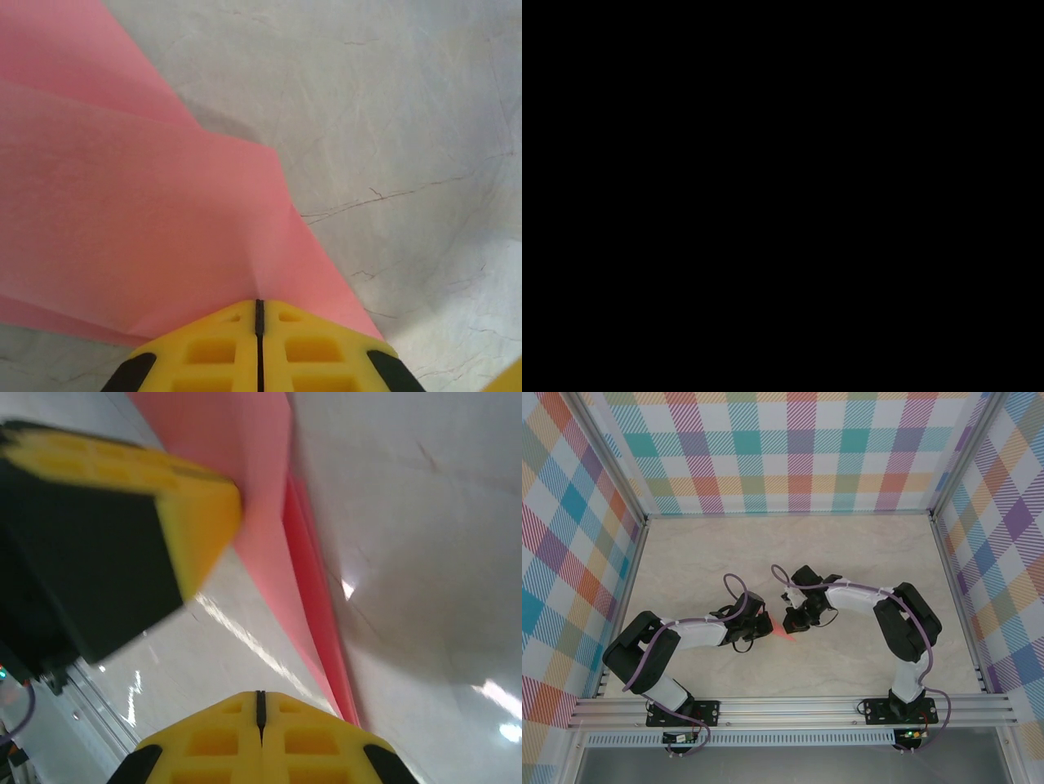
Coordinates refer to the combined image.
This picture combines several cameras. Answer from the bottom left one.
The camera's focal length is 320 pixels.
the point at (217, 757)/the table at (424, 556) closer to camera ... point at (217, 757)
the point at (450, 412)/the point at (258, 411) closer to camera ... point at (450, 412)
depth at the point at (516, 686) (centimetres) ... 8.1
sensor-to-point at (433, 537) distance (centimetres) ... 8.2
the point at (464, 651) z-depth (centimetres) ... 8.6
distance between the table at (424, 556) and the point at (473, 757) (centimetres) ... 6.3
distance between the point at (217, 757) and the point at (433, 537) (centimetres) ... 7.3
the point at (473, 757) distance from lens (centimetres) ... 9.4
